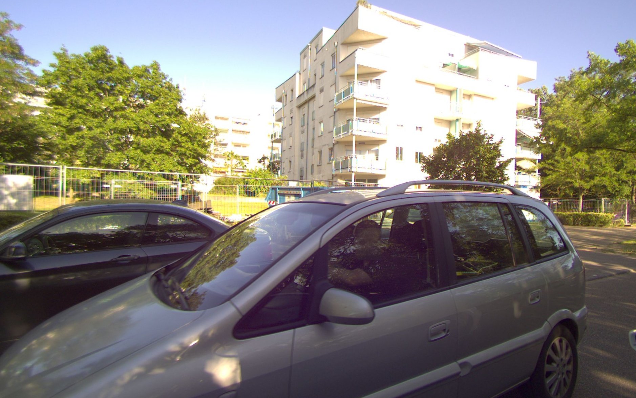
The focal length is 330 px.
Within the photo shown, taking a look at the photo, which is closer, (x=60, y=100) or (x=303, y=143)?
(x=60, y=100)

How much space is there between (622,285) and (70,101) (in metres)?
27.3

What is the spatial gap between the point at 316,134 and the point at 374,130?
8010 mm

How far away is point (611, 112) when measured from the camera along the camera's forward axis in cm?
1602

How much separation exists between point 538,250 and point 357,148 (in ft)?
87.6

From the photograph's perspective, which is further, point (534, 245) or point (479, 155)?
point (479, 155)

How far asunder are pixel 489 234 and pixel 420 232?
18.4 inches

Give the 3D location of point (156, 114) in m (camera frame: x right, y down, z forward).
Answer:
(-12.46, -6.25, 25.98)

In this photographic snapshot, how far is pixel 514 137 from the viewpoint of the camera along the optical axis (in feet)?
123

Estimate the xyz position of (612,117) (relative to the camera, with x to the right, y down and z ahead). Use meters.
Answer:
(15.69, -4.18, 17.56)

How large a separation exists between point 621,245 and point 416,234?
46.6ft

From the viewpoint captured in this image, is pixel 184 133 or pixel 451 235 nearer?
pixel 451 235

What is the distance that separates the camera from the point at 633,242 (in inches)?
515

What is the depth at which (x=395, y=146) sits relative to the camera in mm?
30407

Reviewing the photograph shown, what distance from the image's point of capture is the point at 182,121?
23.1 meters

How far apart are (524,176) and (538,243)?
37.5m

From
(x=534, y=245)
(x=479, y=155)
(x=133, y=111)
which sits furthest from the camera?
(x=133, y=111)

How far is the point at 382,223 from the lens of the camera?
2.17m

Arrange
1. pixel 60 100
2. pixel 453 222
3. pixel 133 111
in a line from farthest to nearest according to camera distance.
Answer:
1. pixel 60 100
2. pixel 133 111
3. pixel 453 222

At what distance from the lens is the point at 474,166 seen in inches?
654

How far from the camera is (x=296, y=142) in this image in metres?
39.2

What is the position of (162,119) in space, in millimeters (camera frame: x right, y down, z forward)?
(-10029, -4929, 21695)

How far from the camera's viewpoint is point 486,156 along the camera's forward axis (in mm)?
17438
